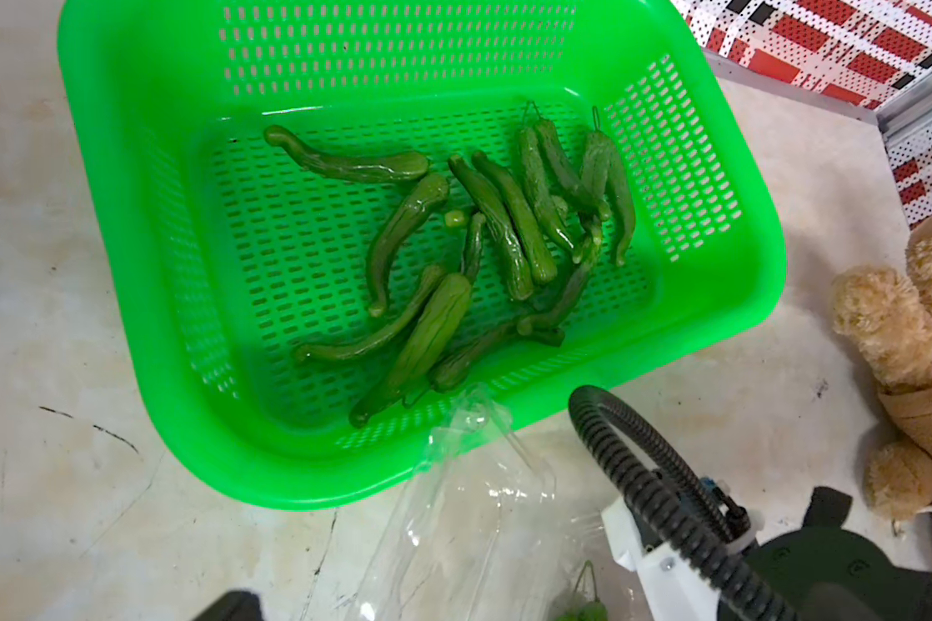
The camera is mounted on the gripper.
Check whether the pepper @ x=407, y=166 sits less than 72 centimeters away from the jaw tips.
Yes.

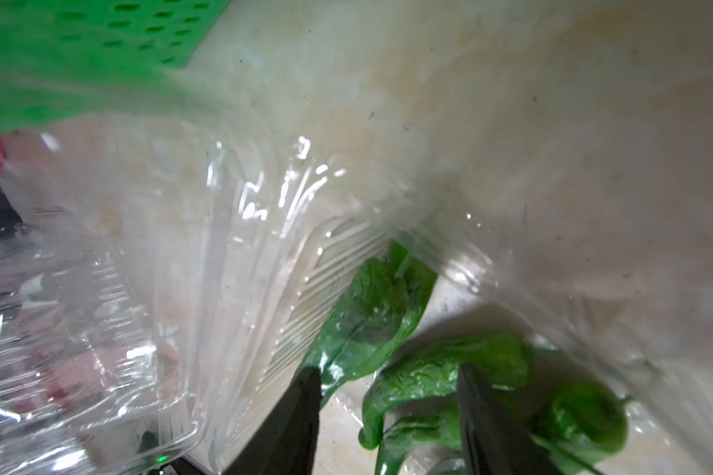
Check whether the pepper @ x=421, y=376 sits less than 1 centimeter away from the jaw tips.
No.

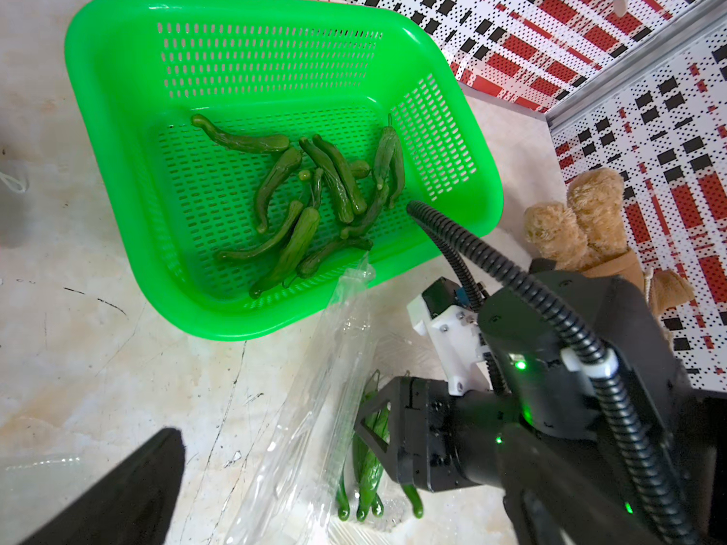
Check whether the green basket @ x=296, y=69 sits less than 50 centimeters away from the jaw tips.
Yes.

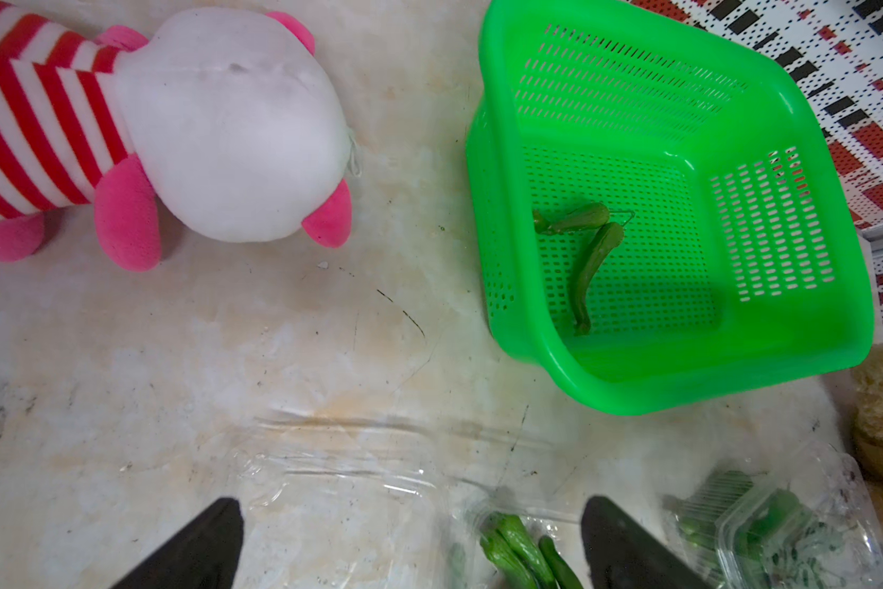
Check whether the striped plush toy sits less than 40 centimeters away from the jaw tips.
Yes.

